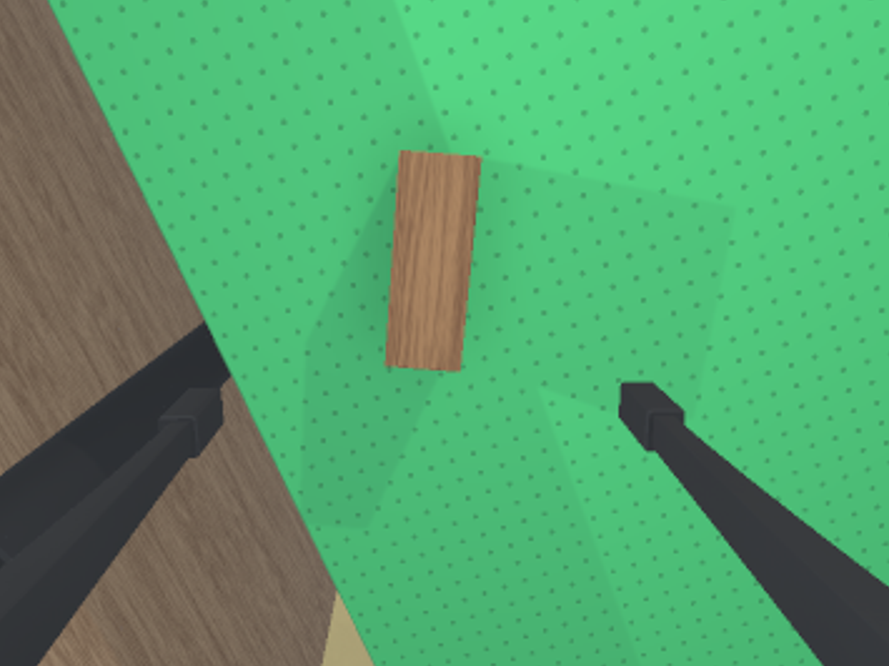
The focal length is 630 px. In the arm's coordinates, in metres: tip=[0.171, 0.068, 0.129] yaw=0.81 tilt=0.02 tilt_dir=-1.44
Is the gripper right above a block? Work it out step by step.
Block: pixel (431, 259)
Spot straight below the gripper: (422, 272)
Offset right in the picture ≈ 0.005 m
Offset up in the picture ≈ 0.008 m
Picture right, in the arm's axes = (cos(yaw), sin(yaw)) = (cos(0.81), sin(0.81)) = (0.689, 0.724)
Picture up, in the arm's axes = (-sin(yaw), cos(yaw)) = (-0.724, 0.689)
Move = offset right · picture right + offset up · picture up = 0.005 · (0.689, 0.724) + 0.008 · (-0.724, 0.689) = (-0.002, 0.009) m
Goal = tip + move = (0.171, 0.068) + (-0.002, 0.009) = (0.169, 0.077) m
Length of the move = √((-0.002)² + 0.009²) = 0.009 m
Lined up (within 0.02 m)? 0.009 < 0.02, so yes
